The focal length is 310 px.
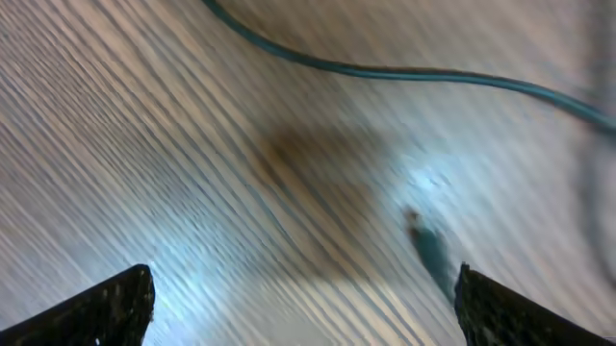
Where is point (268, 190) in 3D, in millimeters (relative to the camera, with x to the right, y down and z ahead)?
(-19, 8, 143)

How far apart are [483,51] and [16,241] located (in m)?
0.233

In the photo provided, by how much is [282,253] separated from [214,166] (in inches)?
2.02

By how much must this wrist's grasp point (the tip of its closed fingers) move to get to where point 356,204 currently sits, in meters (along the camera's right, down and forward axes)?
(0.023, -0.020, 0.047)

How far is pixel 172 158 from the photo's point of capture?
14.2 centimetres

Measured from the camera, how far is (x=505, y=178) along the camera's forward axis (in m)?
0.139

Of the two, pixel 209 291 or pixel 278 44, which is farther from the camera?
pixel 209 291

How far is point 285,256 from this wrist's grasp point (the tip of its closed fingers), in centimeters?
5.4

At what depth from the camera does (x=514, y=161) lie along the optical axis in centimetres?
13.8

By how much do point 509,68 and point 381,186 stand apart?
74 mm

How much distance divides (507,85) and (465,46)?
2.5 centimetres

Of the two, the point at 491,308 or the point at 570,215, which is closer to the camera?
the point at 491,308

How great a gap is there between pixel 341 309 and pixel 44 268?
0.485 feet

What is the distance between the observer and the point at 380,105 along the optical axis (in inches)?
5.33

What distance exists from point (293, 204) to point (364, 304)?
0.061 metres

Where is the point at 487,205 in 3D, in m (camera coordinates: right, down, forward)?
(0.081, 0.015, 0.141)

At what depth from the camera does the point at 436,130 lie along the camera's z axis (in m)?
0.137

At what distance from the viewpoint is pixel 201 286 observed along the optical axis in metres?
0.152

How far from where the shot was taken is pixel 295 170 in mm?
141

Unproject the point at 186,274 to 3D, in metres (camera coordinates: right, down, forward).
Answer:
(-0.060, 0.049, 0.151)

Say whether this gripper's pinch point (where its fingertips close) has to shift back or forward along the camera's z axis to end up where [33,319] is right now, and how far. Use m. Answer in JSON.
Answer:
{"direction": "back", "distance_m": 0.034}

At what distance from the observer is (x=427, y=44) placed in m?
0.131

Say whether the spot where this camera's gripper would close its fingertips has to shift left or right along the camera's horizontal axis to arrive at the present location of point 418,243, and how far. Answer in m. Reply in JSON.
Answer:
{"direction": "right", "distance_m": 0.052}

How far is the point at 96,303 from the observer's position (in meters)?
0.070

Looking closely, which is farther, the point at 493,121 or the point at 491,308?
the point at 493,121
